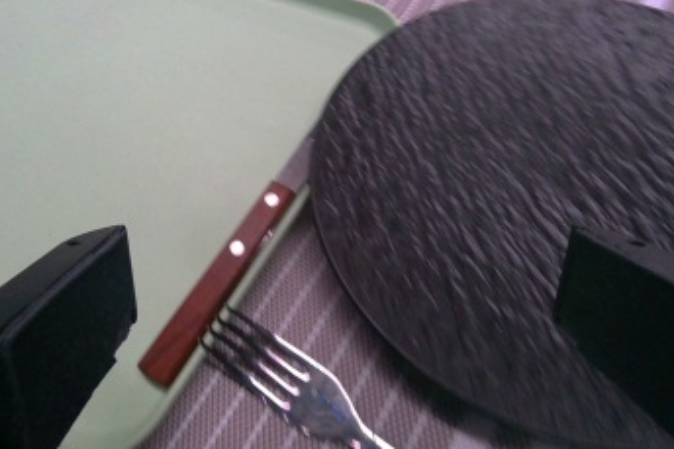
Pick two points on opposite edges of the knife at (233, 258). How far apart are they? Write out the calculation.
Actual size ≈ 1.5 cm
Edge pixels: (220, 250), (247, 268)
Apparent size = √((247 − 220)² + (268 − 250)²) = 32 px
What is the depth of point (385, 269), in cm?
16.4
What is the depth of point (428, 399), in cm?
16.0
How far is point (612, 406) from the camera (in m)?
0.135
